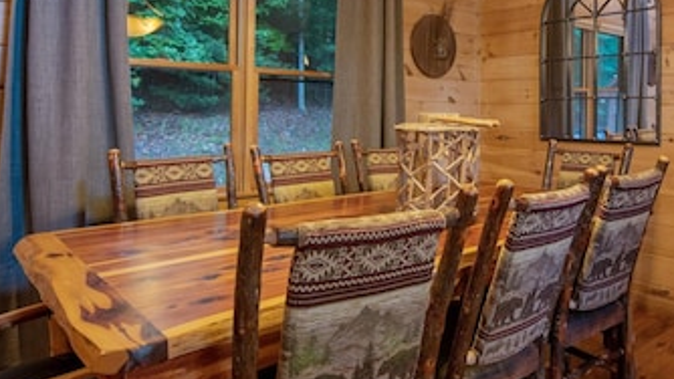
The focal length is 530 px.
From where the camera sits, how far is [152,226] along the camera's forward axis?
6.66ft

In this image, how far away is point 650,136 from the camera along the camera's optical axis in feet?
9.57

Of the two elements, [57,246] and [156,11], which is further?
[156,11]

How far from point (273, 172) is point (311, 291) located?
5.12 ft

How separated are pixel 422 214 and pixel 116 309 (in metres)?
0.69

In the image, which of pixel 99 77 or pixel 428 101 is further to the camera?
pixel 428 101

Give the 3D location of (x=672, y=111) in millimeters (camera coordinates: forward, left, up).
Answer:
(2787, -1938, 441)

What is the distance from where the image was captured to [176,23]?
2.79 metres

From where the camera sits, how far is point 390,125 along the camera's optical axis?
330cm

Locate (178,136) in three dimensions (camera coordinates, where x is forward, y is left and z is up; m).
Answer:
(2.89, 0.80, 0.29)

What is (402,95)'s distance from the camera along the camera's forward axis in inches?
132

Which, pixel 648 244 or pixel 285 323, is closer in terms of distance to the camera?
pixel 285 323

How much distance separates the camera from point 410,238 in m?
1.04

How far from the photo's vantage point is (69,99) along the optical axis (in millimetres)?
2346

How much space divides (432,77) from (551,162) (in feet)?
4.17

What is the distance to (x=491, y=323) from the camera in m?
1.40

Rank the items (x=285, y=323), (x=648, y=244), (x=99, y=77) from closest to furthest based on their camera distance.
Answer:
(x=285, y=323), (x=99, y=77), (x=648, y=244)

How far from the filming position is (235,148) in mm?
3049

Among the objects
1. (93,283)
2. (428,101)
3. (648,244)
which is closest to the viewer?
(93,283)

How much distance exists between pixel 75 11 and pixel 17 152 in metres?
0.62

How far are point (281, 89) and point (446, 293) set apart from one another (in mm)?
2207

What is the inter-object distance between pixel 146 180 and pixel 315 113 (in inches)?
50.9

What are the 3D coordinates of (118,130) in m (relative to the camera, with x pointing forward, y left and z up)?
(2.50, 0.95, 0.28)
